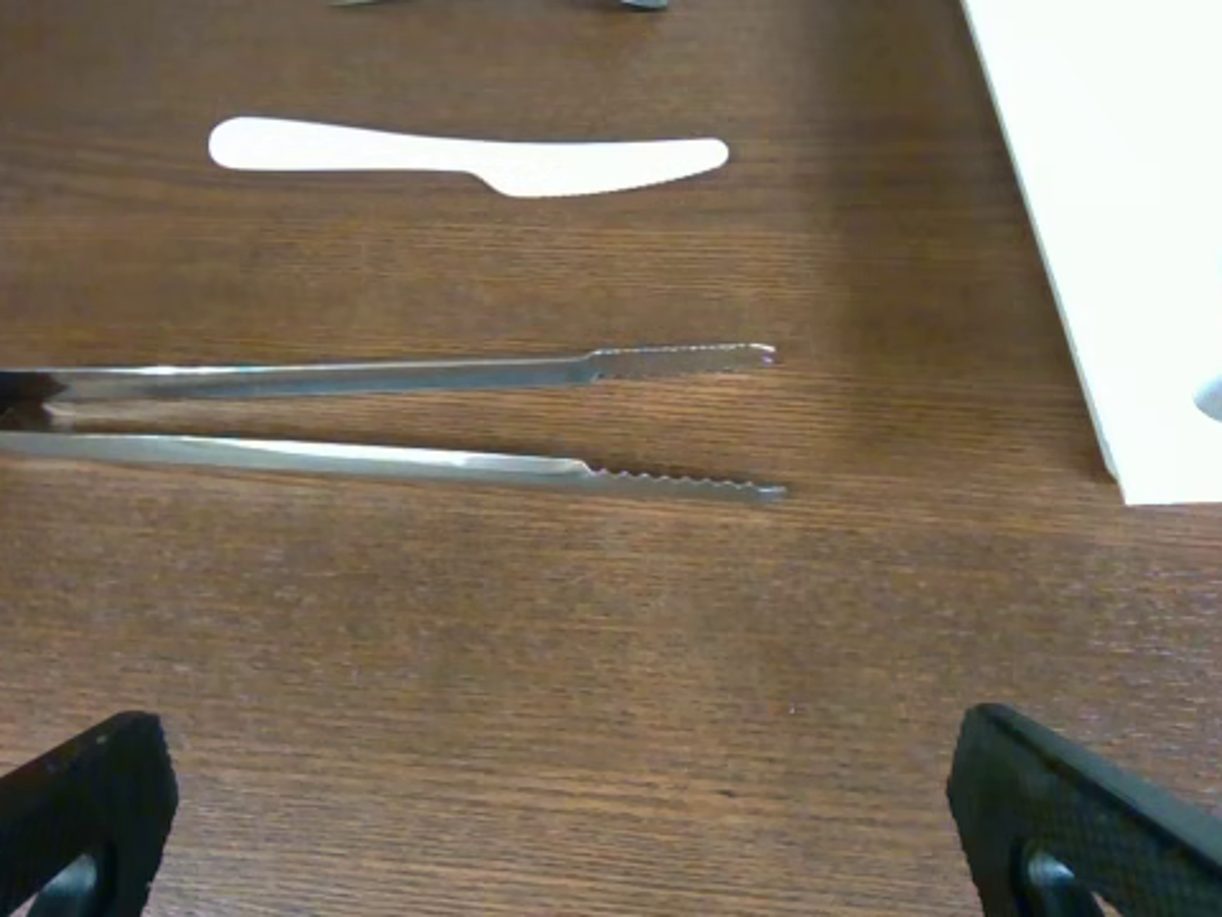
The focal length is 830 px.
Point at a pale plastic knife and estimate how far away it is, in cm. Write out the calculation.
Location: (263, 143)
Edges: (209, 149), (702, 172)
Size in the image = √((702 − 209)² + (172 − 149)²) = 494 px
Physical size ≈ 17.1 cm
Depth = focal length × physical size / size in the image = 830 × 17.1 / 494 = 28.7 cm
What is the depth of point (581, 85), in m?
0.28
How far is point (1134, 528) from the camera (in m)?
0.20
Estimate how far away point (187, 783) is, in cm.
19.2
